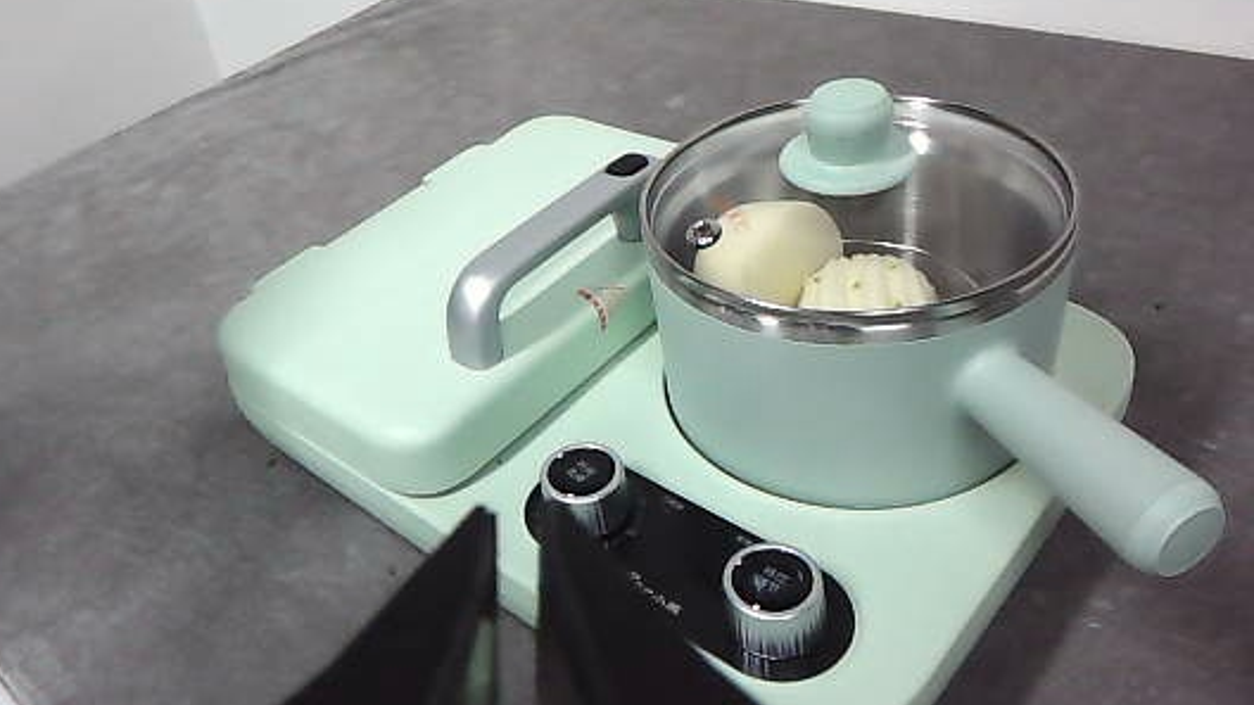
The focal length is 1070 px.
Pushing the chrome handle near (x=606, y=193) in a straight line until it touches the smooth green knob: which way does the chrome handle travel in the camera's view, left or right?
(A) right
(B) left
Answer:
A
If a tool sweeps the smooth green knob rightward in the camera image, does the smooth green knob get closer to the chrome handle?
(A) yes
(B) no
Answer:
B
